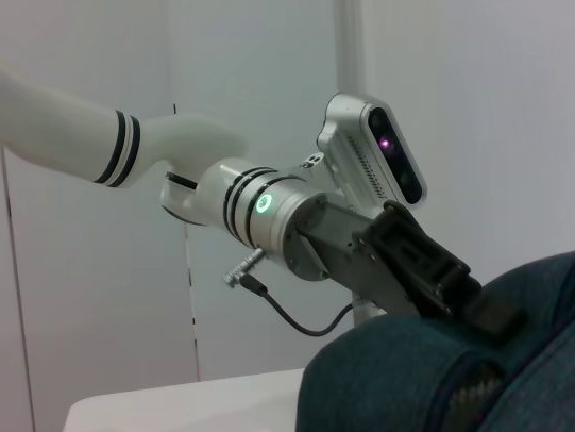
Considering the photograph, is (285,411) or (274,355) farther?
(274,355)

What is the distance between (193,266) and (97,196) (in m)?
0.299

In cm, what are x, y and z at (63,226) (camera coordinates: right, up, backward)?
(-55.7, -2.5, -159.4)

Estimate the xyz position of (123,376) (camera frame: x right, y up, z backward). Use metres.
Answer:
(-0.429, -0.420, -1.695)

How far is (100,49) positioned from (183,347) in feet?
2.576

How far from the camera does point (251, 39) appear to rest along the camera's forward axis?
4.955 feet

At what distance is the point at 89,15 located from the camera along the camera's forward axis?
4.916 feet

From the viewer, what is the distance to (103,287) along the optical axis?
1.642 metres

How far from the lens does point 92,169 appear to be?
475mm

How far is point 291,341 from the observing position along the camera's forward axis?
1690mm

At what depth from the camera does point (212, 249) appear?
1642 mm

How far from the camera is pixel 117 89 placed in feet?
5.067

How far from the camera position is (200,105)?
60.54 inches

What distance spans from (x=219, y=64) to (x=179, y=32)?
4.66 inches

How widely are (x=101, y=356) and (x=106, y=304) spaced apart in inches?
5.51

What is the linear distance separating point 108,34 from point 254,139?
0.422m

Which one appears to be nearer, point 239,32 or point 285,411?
point 285,411

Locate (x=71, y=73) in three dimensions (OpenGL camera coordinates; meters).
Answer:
(-0.511, 0.337, -1.519)

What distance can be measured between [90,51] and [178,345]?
30.54 inches

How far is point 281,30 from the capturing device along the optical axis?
1.508 meters
